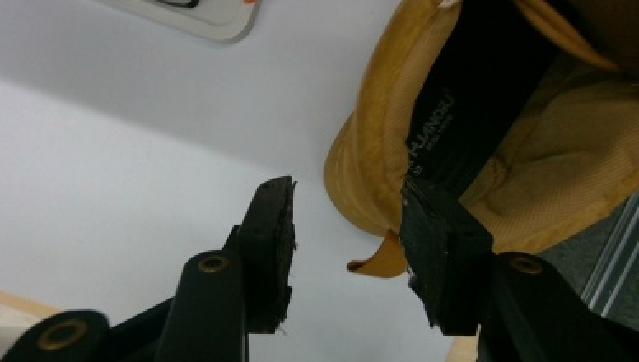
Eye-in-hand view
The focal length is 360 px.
Point (152, 341) has a depth from the camera of 6 cm.
The black insole at (463, 101) is at a depth of 24 cm.
In this image, the depth of point (369, 18) is roughly 25 cm.
The 3D distance between the black insole at (463, 101) and point (312, 107) comes to 10 cm.
Judging by eye, point (242, 199) is 27 cm from the camera.
The photo places point (312, 107) at a depth of 26 cm.
Measured in 3D, the distance from point (369, 18) to point (186, 301) is 24 cm.
